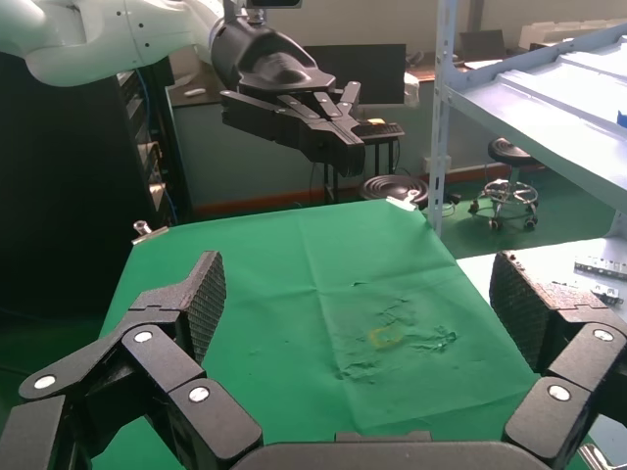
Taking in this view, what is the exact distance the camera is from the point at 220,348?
1.987 feet

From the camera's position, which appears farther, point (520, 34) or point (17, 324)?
point (520, 34)

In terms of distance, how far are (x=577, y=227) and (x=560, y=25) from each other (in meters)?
1.094

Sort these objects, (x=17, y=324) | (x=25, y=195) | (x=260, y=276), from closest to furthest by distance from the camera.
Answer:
1. (x=260, y=276)
2. (x=25, y=195)
3. (x=17, y=324)

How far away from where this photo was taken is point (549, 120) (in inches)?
21.34

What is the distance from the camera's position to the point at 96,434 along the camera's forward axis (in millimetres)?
96

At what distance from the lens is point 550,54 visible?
716 mm

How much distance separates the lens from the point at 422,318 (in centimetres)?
62.7

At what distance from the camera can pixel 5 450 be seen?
73 mm

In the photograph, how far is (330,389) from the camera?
0.533m

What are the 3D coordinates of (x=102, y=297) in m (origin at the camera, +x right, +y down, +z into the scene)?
(-0.870, 0.258, 1.801)

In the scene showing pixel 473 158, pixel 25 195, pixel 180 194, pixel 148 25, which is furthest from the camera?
pixel 473 158

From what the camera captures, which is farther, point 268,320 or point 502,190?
point 502,190

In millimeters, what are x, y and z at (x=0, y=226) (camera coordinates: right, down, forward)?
(-1122, -29, 1581)

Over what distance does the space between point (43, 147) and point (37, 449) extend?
168.7cm

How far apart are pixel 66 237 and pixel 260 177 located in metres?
1.050

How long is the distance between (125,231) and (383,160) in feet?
4.501

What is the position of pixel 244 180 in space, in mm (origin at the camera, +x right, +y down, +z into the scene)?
(-381, -302, 2409)

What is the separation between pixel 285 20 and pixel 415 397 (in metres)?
2.013

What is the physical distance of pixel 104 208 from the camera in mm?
1628

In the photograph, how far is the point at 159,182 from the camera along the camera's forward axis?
6.645 ft

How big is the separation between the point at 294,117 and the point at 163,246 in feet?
2.017

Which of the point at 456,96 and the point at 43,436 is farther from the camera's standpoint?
the point at 456,96
